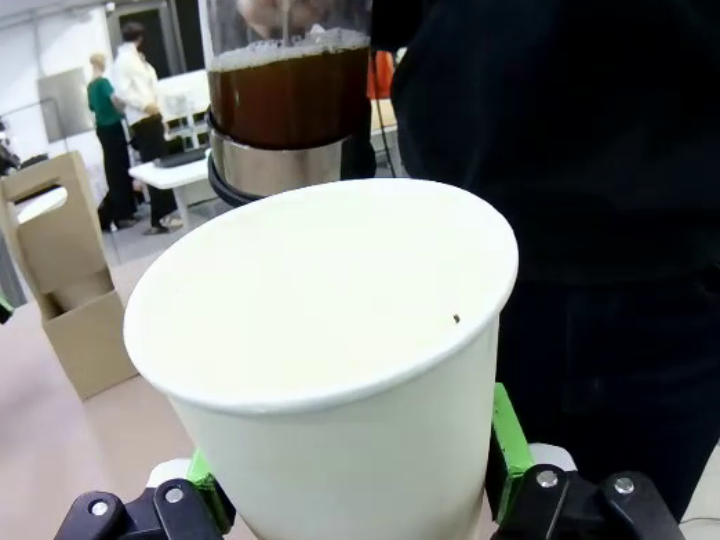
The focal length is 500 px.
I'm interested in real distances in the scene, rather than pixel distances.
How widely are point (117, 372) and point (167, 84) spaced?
15.769 ft

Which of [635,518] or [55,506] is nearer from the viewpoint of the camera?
[635,518]

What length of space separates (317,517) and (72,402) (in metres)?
0.450

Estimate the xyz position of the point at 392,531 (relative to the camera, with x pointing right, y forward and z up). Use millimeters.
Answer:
(7, 93, -53)

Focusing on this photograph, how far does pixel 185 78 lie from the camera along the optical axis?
15.324 feet

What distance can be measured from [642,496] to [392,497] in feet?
0.171

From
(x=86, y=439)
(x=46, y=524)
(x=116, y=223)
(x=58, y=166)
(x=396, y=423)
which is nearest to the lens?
(x=396, y=423)

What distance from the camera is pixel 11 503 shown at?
30.6 cm

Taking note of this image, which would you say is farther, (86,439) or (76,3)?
(76,3)

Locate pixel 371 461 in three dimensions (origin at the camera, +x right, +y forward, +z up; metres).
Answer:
(0.002, 0.079, -0.032)

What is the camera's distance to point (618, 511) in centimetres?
8.2

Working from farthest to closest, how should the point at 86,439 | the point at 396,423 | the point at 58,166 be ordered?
the point at 58,166
the point at 86,439
the point at 396,423

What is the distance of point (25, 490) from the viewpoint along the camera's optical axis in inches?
12.59

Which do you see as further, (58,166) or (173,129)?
(173,129)

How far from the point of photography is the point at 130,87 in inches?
144.28

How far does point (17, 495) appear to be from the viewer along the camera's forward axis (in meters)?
0.315

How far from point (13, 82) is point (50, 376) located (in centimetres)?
630.8

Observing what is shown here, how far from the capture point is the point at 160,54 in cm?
591.1

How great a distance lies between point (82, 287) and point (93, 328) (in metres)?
0.111

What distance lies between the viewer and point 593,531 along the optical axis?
8.7 cm

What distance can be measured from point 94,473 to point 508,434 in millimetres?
353

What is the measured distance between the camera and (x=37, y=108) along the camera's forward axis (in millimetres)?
5118

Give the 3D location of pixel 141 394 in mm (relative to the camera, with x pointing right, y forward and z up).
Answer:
(-207, 435, -117)
